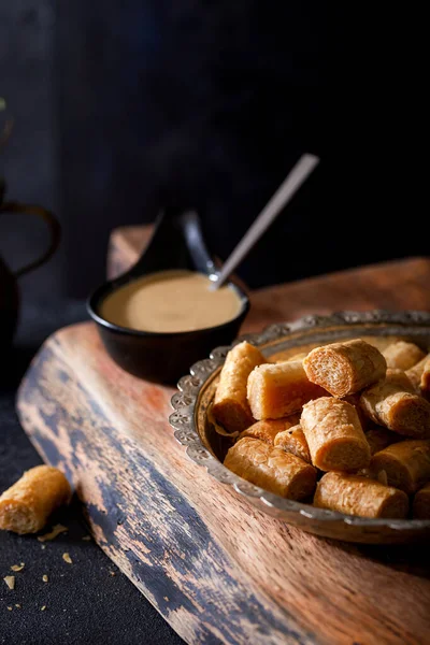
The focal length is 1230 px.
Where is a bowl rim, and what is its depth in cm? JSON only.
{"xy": [140, 333], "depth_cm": 66.9}
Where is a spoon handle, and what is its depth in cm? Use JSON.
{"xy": [269, 214], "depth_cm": 73.0}
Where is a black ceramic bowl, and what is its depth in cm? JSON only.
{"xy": [173, 345], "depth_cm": 67.3}
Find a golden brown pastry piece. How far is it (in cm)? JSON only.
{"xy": [360, 497], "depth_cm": 54.8}
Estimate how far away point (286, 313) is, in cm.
78.2
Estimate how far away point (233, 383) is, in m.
0.610
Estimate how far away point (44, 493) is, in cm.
64.2
